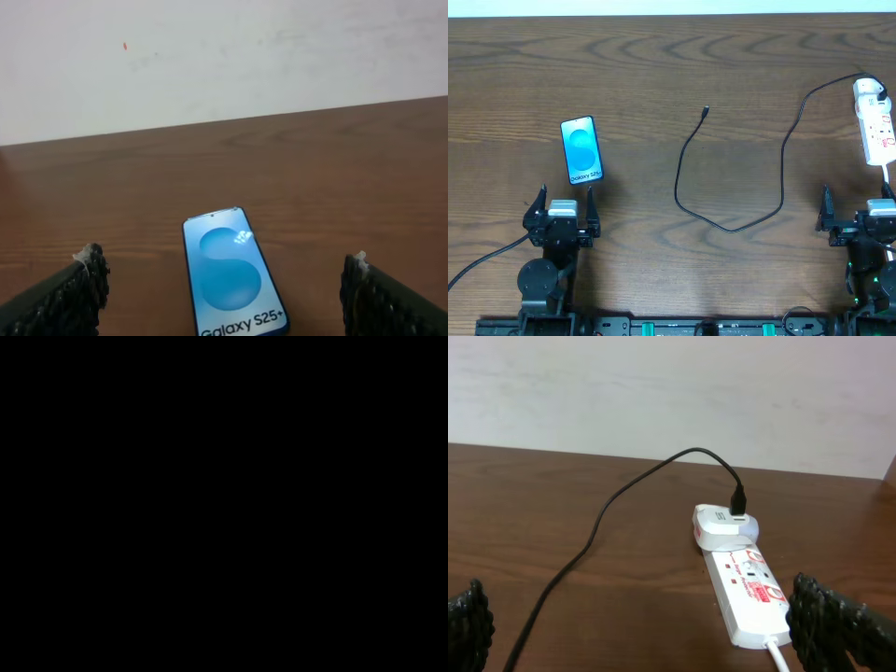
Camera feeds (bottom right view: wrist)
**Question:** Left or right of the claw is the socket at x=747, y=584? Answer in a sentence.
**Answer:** To line up with the socket at x=747, y=584, the gripper must shift right.

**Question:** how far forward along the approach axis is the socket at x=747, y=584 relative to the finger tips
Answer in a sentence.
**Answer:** The socket at x=747, y=584 lies ahead of the gripper tips, along the gripper axis, by 0.171 m.

